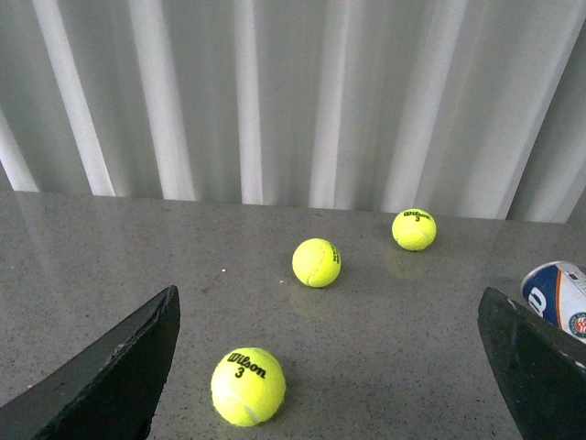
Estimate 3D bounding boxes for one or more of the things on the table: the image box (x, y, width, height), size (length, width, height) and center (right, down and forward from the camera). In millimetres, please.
yellow tennis ball: [211, 347, 75, 79]; [64, 48, 61]; [-40, 159, 330] mm

